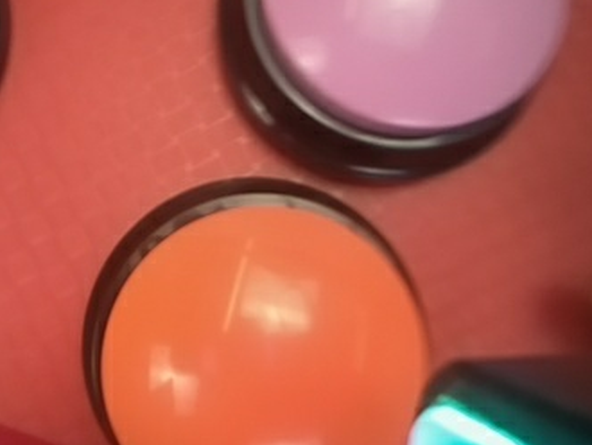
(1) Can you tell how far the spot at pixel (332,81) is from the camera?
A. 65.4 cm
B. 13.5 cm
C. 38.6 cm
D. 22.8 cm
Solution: B
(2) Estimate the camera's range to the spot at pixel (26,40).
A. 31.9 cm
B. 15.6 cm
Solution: B
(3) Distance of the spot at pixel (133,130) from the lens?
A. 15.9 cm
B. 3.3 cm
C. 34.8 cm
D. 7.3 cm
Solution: A
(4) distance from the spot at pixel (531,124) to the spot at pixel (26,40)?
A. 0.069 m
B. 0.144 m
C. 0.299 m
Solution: B
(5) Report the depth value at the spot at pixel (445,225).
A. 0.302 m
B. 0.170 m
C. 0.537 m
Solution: B
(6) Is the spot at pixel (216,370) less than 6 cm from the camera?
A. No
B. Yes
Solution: A
